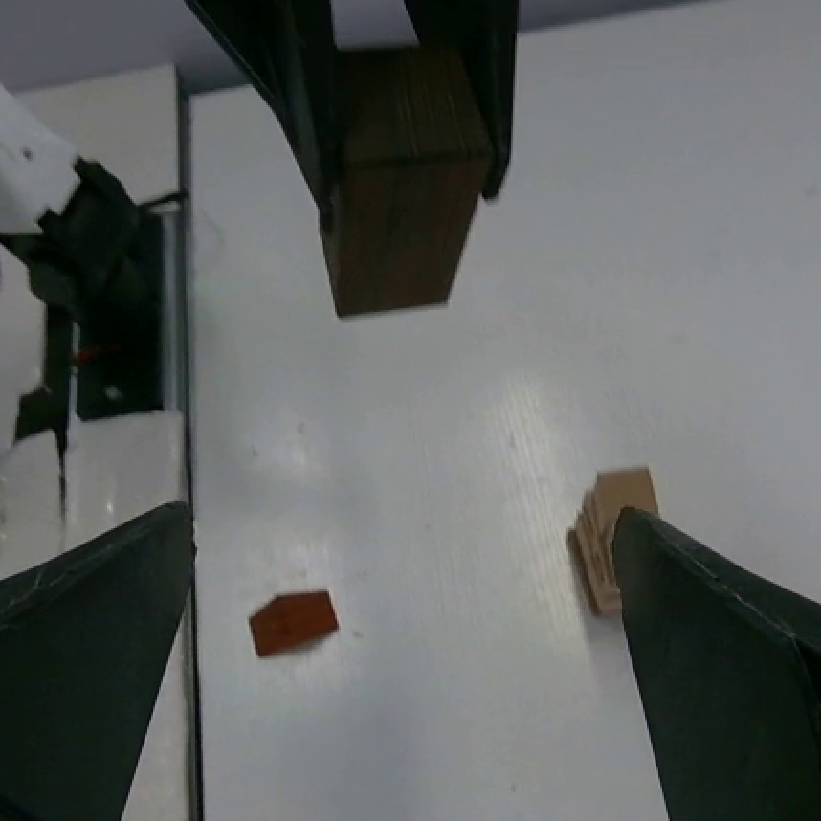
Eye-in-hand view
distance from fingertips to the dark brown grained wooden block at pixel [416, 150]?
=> 7.2 centimeters.
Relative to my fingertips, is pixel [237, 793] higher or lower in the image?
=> Lower.
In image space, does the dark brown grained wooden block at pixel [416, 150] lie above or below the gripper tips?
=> Above.
